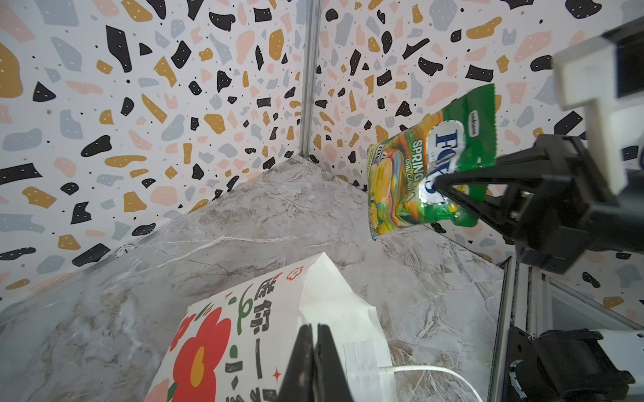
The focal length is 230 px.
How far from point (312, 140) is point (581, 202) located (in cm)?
77.9

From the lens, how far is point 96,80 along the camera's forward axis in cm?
36.6

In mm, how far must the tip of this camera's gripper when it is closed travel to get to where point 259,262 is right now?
444

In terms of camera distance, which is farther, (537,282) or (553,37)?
(537,282)

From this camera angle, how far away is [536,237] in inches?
7.11

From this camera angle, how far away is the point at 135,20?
0.370m

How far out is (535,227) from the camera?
7.23 inches

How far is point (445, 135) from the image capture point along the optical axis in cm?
22.7

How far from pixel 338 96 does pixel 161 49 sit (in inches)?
18.50

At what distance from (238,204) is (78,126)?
334 millimetres

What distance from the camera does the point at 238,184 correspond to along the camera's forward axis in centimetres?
71.6

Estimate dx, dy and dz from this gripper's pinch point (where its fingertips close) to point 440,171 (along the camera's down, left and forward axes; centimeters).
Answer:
(-8.9, -12.1, 12.6)

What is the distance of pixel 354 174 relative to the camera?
0.818m

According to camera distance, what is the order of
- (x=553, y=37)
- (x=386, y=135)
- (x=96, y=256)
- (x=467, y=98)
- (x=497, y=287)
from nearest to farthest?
(x=467, y=98)
(x=553, y=37)
(x=96, y=256)
(x=497, y=287)
(x=386, y=135)

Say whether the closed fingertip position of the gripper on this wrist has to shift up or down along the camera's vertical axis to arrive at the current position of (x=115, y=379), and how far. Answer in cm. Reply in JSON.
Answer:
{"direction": "down", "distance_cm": 18.9}

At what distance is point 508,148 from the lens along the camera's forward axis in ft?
1.735

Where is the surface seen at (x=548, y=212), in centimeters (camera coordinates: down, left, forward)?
(0.0, -17.8, 17.2)

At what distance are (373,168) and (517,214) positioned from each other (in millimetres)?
151

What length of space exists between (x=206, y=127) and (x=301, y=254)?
37.2cm

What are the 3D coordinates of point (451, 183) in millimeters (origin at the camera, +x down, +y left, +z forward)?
(-26, -128, 216)

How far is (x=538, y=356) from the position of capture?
342 mm

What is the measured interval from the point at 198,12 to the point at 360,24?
0.390 meters

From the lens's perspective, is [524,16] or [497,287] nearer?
[524,16]

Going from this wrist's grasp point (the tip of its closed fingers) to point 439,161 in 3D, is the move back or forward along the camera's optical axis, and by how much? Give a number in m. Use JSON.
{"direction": "forward", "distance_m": 0.129}

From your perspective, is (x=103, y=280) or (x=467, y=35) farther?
(x=467, y=35)

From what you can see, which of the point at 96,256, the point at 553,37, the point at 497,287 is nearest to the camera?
the point at 553,37

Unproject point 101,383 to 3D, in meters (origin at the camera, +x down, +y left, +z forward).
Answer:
(0.242, 0.330, 0.339)
